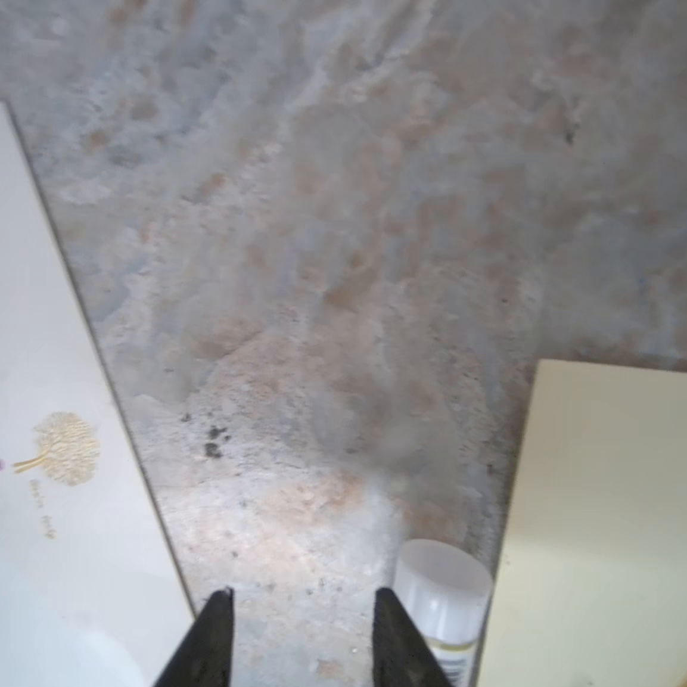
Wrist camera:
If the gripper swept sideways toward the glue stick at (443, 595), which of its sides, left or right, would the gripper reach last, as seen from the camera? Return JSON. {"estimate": "right"}
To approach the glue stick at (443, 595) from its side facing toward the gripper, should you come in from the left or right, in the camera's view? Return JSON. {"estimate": "left"}
